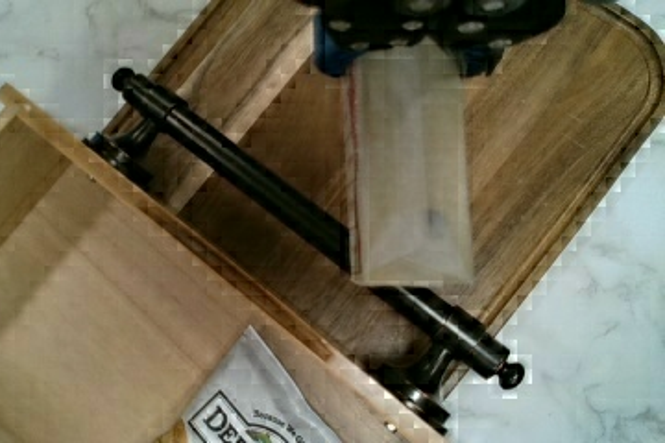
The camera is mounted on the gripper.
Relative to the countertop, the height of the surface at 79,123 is 0.0 centimeters.
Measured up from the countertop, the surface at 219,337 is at 2.8 centimeters.
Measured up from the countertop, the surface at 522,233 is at 1.6 centimeters.
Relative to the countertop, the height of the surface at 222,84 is 1.5 centimeters.
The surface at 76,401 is 2.8 centimeters above the countertop.
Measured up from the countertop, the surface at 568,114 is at 1.8 centimeters.
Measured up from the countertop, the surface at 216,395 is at 4.1 centimeters.
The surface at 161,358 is 2.8 centimeters above the countertop.
